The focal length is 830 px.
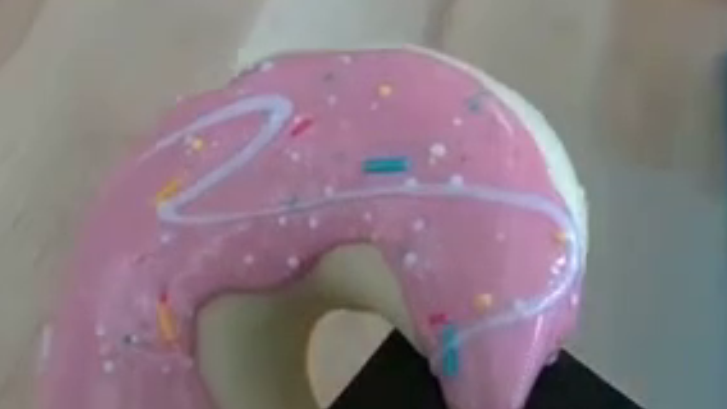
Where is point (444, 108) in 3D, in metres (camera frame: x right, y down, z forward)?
(0.009, -0.010, 0.088)

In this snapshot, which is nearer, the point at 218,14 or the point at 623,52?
the point at 218,14

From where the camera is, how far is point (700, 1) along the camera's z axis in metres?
0.258

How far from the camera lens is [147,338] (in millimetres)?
90

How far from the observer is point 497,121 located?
3.44 inches

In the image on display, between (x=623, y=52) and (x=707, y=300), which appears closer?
(x=707, y=300)

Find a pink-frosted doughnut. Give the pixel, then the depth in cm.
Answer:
(326, 249), 8.7 cm

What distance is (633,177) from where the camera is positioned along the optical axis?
215 mm

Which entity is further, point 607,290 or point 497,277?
point 607,290

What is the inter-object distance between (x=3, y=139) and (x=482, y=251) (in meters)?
0.124

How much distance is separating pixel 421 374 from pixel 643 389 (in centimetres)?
12.0

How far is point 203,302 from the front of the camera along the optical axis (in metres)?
0.089

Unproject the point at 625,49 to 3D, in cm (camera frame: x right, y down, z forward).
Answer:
(7.5, -4.4, 23.7)

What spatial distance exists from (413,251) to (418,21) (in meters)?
0.146

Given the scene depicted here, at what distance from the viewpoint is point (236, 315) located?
0.297 ft

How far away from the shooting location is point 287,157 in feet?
0.293

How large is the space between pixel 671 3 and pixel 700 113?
4.1 centimetres

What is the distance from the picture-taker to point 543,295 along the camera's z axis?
0.270 feet
